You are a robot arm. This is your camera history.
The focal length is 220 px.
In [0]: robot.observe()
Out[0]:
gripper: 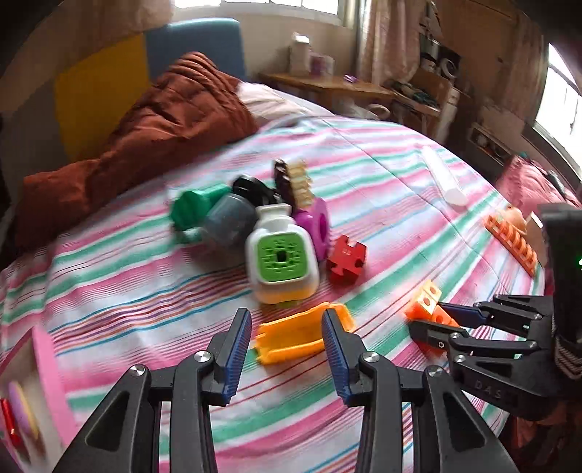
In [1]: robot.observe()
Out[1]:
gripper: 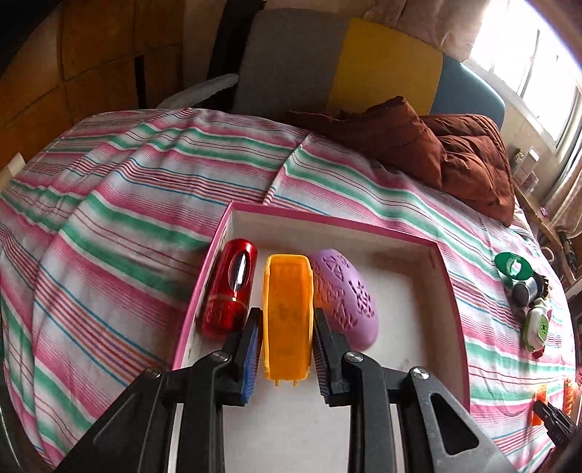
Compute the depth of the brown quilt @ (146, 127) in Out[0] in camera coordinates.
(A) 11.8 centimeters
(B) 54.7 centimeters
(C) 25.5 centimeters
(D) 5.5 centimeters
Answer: C
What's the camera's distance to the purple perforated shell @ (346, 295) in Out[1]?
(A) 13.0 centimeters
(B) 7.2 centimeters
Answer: A
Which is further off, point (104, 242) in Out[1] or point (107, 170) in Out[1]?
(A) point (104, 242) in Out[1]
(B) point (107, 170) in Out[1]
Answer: B
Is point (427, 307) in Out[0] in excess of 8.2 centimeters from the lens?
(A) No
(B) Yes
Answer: B
